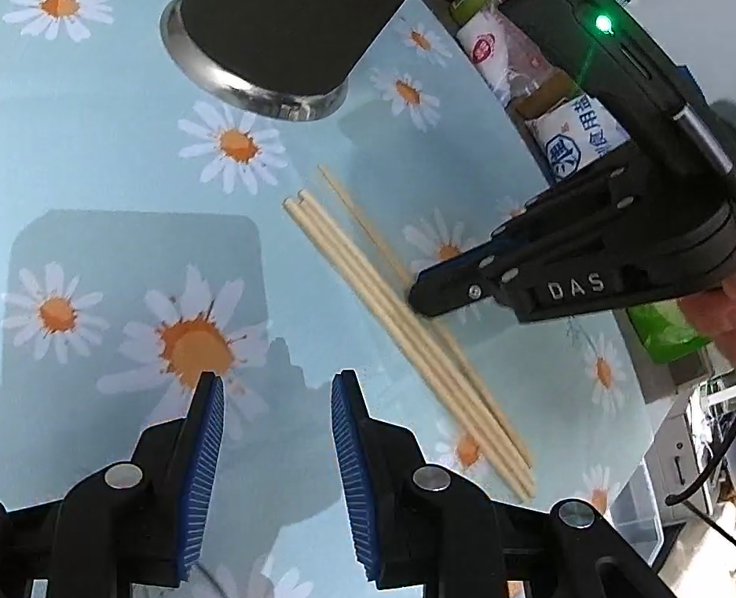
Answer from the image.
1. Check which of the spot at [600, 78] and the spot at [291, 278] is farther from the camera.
The spot at [291, 278].
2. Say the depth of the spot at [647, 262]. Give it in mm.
122 millimeters.
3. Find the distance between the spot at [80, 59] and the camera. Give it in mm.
181 millimeters.
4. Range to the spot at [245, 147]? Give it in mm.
216 millimeters.
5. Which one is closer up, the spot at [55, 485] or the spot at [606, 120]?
The spot at [55, 485].
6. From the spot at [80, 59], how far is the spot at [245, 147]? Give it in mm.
95 millimeters.
